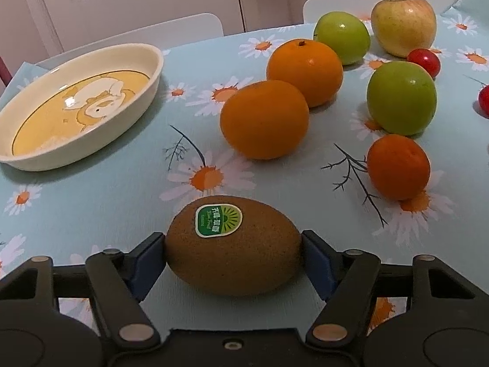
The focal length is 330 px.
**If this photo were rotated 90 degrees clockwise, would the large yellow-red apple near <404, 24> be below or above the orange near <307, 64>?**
Below

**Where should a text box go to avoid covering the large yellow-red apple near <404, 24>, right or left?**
Left

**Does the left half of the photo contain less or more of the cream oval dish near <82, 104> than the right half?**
More

